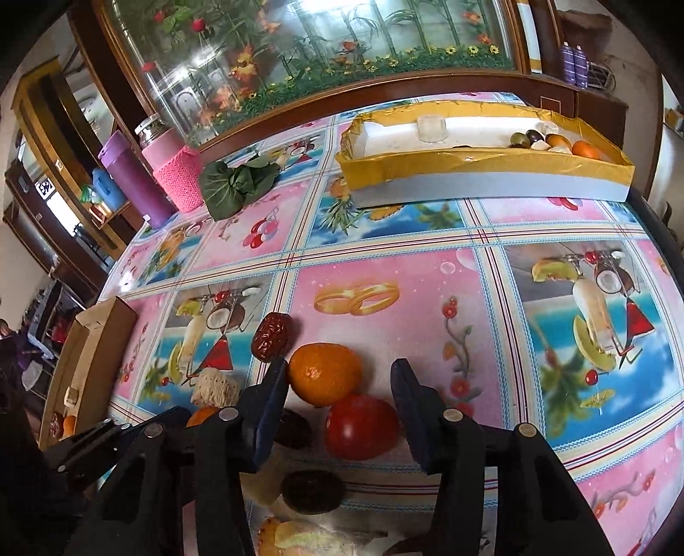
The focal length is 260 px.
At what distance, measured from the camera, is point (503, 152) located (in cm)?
13.8

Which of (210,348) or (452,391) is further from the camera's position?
(210,348)

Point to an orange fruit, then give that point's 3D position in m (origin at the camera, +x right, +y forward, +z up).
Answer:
(323, 372), at (-0.006, 0.109, -0.033)

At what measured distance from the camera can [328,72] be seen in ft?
2.785

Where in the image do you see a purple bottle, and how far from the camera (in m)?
(131,182), 0.341 m

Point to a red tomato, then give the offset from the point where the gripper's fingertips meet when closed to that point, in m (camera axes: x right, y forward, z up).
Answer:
[361,425], offset (0.008, -0.034, -0.016)

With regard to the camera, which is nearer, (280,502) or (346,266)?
(280,502)

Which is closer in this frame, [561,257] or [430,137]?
[561,257]

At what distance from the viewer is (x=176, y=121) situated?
100.4 cm

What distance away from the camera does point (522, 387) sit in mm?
98

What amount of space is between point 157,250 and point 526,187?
477 mm

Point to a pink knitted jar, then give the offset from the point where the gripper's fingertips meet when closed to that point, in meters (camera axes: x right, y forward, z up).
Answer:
(173, 171), offset (-0.260, 0.192, 0.231)

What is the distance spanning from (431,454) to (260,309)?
0.497ft

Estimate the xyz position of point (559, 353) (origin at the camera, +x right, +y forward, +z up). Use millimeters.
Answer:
(115, 98, -31)

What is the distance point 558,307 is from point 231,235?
0.981 ft

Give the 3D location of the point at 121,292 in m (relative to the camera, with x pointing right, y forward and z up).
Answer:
(-0.349, 0.317, 0.005)

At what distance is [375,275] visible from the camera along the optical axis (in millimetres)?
168

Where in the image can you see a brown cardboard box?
(90,341)

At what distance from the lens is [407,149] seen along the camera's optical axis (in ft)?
0.881

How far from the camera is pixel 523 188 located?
0.160 m

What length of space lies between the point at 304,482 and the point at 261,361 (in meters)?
0.078

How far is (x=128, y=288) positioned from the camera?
12.25 inches

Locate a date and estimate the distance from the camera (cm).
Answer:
[270, 335], 14.5 cm
